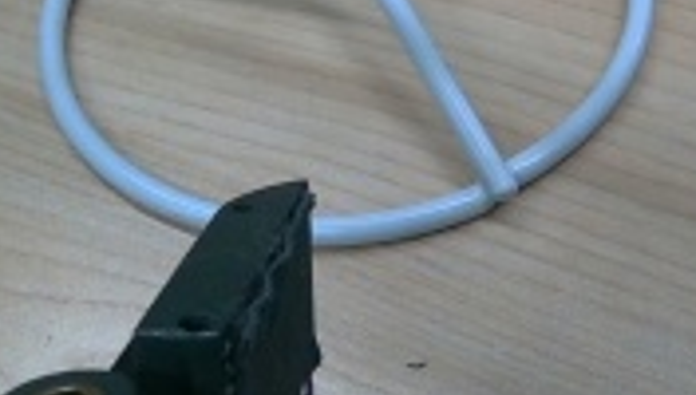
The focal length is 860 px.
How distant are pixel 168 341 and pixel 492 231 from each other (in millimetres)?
93

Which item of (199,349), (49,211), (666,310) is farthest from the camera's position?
(49,211)

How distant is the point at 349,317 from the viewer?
0.149m

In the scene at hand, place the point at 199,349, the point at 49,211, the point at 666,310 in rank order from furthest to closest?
the point at 49,211
the point at 666,310
the point at 199,349

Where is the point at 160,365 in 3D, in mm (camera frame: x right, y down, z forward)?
(-15, 14, 72)

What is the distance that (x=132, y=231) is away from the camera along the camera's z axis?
0.166m

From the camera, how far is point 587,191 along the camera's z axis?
0.157 metres

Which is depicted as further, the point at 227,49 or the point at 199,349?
the point at 227,49

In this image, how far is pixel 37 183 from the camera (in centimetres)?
17.5

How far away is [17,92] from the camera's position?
0.190m

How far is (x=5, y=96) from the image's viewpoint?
189 millimetres

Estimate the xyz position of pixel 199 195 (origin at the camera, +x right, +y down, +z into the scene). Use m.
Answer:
(-0.027, 0.000, 0.167)

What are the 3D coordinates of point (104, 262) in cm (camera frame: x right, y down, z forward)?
(-4.4, 1.2, 16.2)

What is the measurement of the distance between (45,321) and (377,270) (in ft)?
0.193

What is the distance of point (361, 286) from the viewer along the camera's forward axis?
0.500 feet

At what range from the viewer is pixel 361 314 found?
14.9cm

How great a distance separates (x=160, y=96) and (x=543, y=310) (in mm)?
91

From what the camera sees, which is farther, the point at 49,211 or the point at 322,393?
the point at 49,211

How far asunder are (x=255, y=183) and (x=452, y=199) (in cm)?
3.9

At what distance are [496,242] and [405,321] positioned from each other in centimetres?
2.2

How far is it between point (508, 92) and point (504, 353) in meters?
0.057

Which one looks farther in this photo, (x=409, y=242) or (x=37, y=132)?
(x=37, y=132)

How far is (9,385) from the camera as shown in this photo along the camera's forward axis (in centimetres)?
15.1
